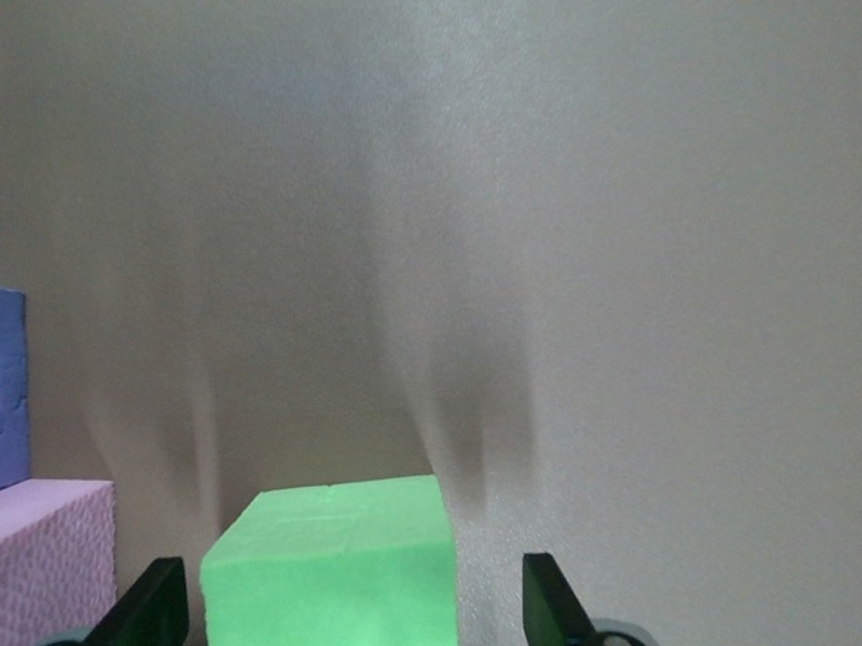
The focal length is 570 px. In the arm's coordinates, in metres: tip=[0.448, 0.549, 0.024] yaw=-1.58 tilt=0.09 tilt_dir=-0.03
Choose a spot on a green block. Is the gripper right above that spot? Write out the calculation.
Green block: pixel (328, 583)
Spot straight below the gripper: (355, 564)
Error right in the picture ≈ -0.004 m
Error up in the picture ≈ 0.012 m, after correcting for the viewing angle (in raw pixels, the point is below the landing spot)
Picture right, in the arm's axes = (cos(yaw), sin(yaw)) = (cos(-1.58), sin(-1.58)) = (-0.009, -1.000)
Picture up, in the arm's axes = (-sin(yaw), cos(yaw)) = (1.000, -0.009)
Move = error right × picture right + error up × picture up = -0.004 × (-0.009, -1.000) + 0.012 × (1.000, -0.009) = (0.012, 0.004) m
Goal = tip + move = (0.448, 0.549) + (0.012, 0.004) = (0.460, 0.553) m
Distance to move = √(0.012² + 0.004²) = 0.013 m
Lined up (within 0.02 m)? 0.013 < 0.02, so yes
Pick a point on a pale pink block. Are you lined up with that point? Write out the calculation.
Pale pink block: pixel (16, 561)
Spot straight below the gripper: (355, 564)
Error right in the picture ≈ -0.081 m
Error up in the picture ≈ 0.012 m
Picture right, in the arm's axes = (cos(yaw), sin(yaw)) = (cos(-1.58), sin(-1.58)) = (-0.009, -1.000)
Picture up, in the arm's axes = (-sin(yaw), cos(yaw)) = (1.000, -0.009)
Move = error right × picture right + error up × picture up = -0.081 × (-0.009, -1.000) + 0.012 × (1.000, -0.009) = (0.013, 0.081) m
Goal = tip + move = (0.448, 0.549) + (0.013, 0.081) = (0.461, 0.630) m
Distance to move = √(0.013² + 0.081²) = 0.082 m
Lined up (within 0.02 m)? 0.082 ≥ 0.02, so no
